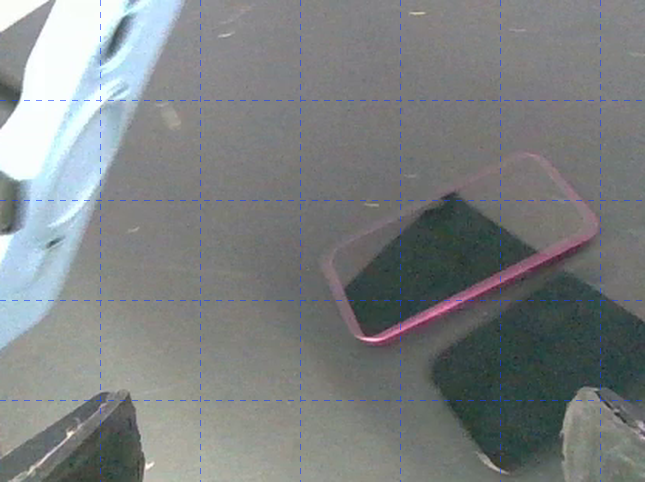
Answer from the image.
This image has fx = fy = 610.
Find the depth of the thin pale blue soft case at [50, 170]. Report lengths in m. 0.168
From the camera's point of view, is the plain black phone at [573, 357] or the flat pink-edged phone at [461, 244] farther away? flat pink-edged phone
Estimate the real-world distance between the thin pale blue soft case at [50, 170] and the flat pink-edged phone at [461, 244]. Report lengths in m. 0.244
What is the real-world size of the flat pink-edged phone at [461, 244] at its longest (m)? 0.157
